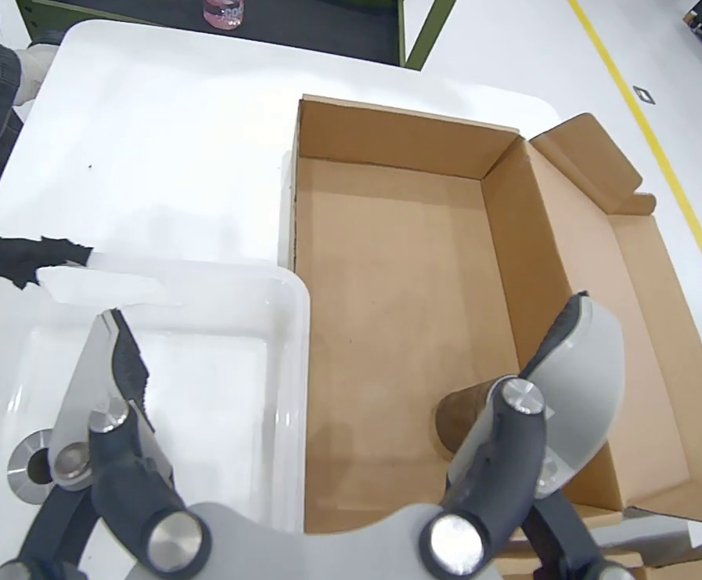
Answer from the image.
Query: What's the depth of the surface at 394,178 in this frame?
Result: 38.3 cm from the camera.
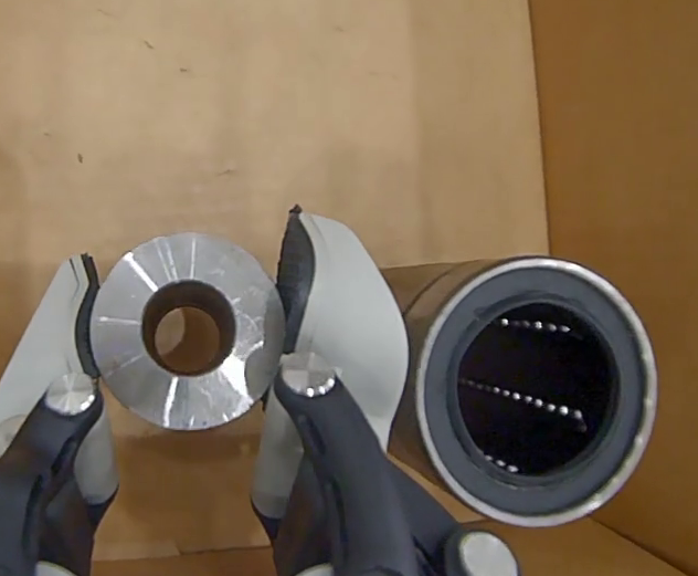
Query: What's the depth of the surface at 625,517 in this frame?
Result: 18.0 cm from the camera.
